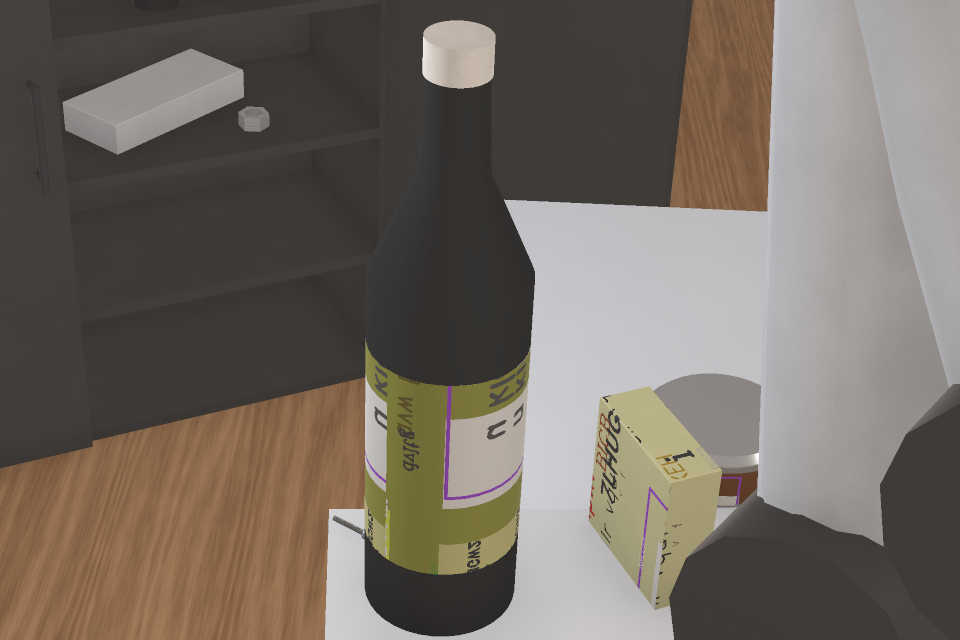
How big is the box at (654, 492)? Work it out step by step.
Actual size ~ 9.8 cm
Edges: (645, 597), (663, 403)
Apparent size = sqrt((663 - 645)**2 + (597 - 403)**2) = 195 px
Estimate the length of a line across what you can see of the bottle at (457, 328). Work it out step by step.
Actual size ~ 7.4 cm
Edges: (366, 327), (531, 329)
Apparent size = sqrt((531 - 366)**2 + (329 - 327)**2) = 165 px
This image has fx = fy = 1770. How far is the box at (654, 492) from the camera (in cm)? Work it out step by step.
Depth = focal length * actual size / apparent size = 1770 * 9.8 / 195 = 89.0 cm
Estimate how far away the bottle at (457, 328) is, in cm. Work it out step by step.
Depth = focal length * actual size / apparent size = 1770 * 7.4 / 165 = 79.4 cm
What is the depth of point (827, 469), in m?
0.600
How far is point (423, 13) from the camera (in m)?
2.020
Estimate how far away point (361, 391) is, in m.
2.297
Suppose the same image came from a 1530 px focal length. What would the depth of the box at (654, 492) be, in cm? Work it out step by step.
Depth = focal length * actual size / apparent size = 1530 * 9.8 / 195 = 76.9 cm
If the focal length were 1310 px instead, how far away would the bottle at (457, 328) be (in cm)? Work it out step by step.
Depth = focal length * actual size / apparent size = 1310 * 7.4 / 165 = 58.8 cm
